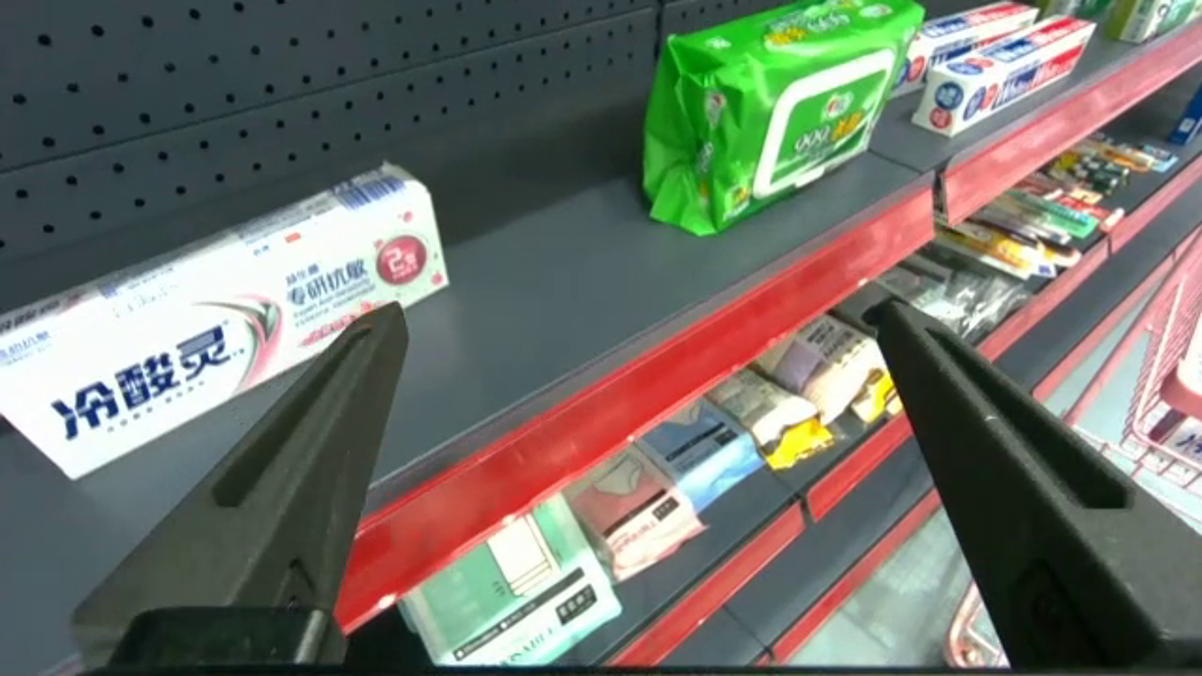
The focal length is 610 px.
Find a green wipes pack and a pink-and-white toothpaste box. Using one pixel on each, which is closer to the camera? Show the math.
Green wipes pack: pixel (770, 106), depth ≈ 33.6 cm
Pink-and-white toothpaste box: pixel (228, 320), depth ≈ 27.9 cm
Compare the depths: 27.9 < 33.6
Answer: pink-and-white toothpaste box
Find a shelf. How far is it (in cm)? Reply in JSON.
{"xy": [564, 246], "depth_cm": 38.2}
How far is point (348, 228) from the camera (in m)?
0.298
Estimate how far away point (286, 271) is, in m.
0.288
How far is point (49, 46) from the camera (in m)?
0.355
